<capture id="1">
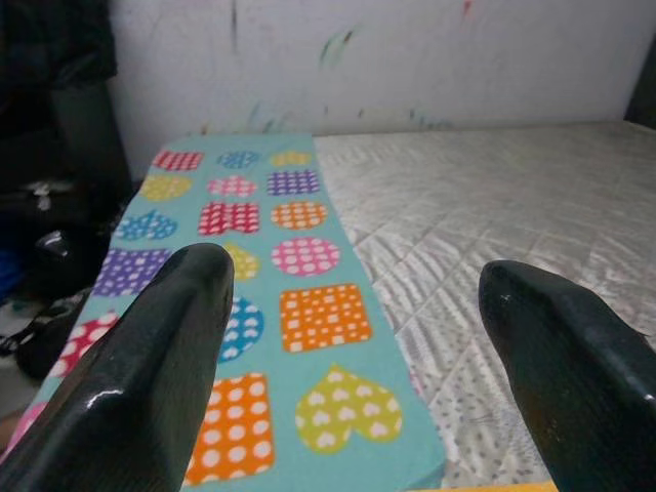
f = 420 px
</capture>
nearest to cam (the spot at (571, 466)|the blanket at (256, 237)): spot at (571, 466)
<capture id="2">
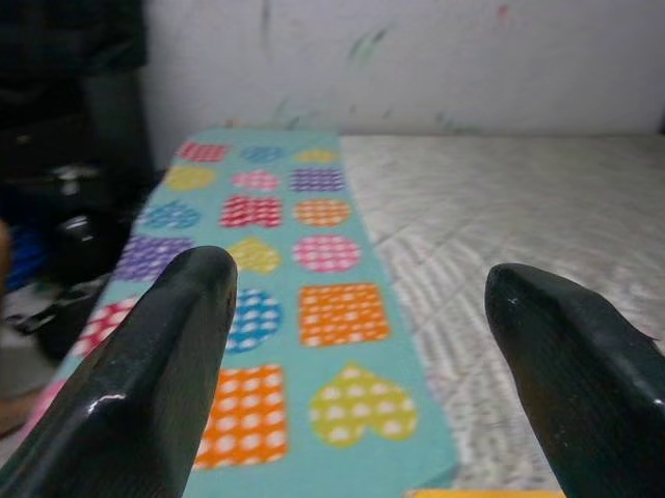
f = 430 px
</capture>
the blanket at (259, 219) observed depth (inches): 35
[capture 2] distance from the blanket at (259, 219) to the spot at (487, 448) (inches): 24
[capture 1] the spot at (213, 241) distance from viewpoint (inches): 32
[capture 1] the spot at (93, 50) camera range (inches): 37
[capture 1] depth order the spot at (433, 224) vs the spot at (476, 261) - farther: spot at (433, 224)
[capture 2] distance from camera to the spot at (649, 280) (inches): 30
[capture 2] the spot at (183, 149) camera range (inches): 46
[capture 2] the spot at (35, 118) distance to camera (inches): 37
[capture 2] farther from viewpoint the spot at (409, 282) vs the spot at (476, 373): spot at (409, 282)
